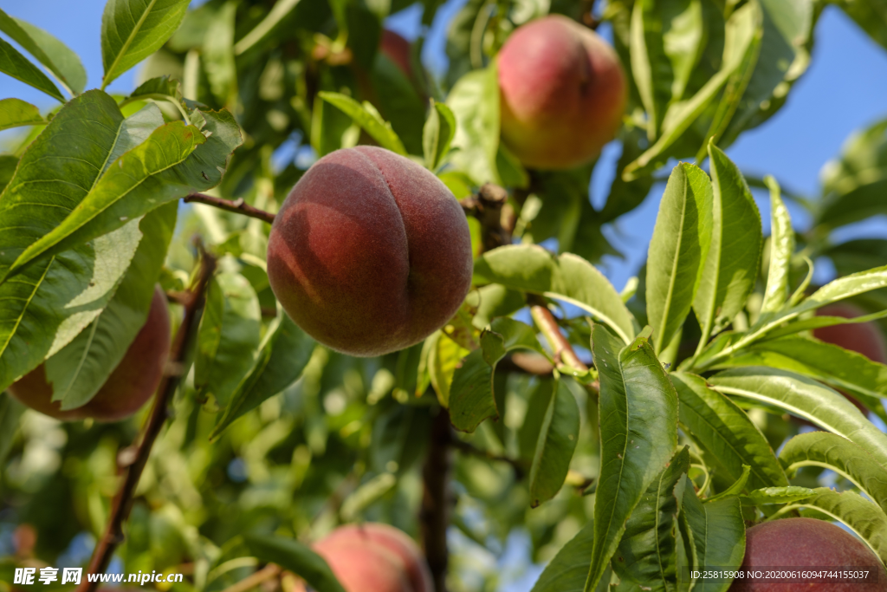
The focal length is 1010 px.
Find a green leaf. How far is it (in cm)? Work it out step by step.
Position in the image: (113, 320)
Opposite edges: (62, 408), (176, 204)
Size in the image = √((176 - 62)² + (408 - 204)²) = 234 px
True size ≈ 8.6 cm
Distance from the camera = focal length × true size / size in the image = 1010 × 8.6 / 234 = 37.1 cm
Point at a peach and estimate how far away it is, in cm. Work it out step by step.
Position in the image: (369, 253)
Opposite edges: (337, 150), (401, 347)
Size in the image = √((401 - 337)² + (347 - 150)²) = 207 px
True size ≈ 6.9 cm
Distance from the camera = focal length × true size / size in the image = 1010 × 6.9 / 207 = 33.7 cm
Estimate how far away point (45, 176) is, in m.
0.298
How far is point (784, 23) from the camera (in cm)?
50.1
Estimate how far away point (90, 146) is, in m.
0.311
